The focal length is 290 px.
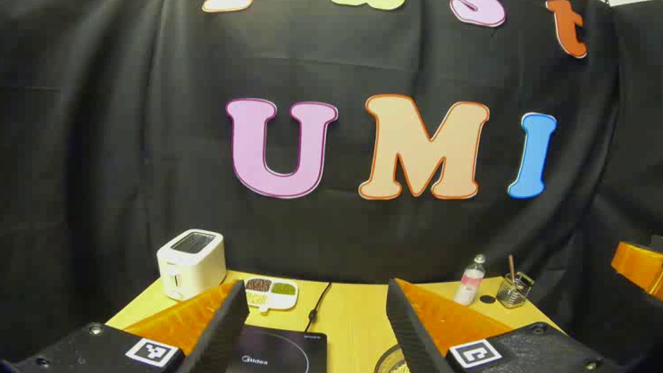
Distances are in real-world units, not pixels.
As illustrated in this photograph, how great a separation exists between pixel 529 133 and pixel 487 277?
23.10 inches

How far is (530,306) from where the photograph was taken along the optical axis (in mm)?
698

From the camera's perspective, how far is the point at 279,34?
692 mm

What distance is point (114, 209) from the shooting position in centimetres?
70.9

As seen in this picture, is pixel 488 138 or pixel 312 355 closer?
pixel 312 355

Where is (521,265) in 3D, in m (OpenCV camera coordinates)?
(0.711, 0.358, 0.865)

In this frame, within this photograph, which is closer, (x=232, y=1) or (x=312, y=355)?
(x=312, y=355)

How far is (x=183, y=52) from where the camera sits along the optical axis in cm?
68.8

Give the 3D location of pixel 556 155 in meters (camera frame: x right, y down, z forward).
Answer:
(0.789, -0.094, 0.765)

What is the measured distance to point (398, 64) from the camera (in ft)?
2.318

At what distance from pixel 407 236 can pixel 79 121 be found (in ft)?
3.456

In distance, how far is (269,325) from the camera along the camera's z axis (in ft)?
2.018

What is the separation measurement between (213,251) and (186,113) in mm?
451

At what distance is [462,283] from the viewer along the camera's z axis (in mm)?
722

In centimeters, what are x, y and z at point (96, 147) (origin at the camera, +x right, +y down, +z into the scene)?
(-69.9, -10.9, 63.3)

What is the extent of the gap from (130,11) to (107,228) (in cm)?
81.4

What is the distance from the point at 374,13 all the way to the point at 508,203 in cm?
79.5

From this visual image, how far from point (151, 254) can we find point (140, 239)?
0.224 ft

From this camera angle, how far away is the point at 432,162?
76.1cm

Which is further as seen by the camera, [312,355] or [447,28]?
[447,28]

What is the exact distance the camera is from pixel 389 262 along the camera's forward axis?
0.837 meters
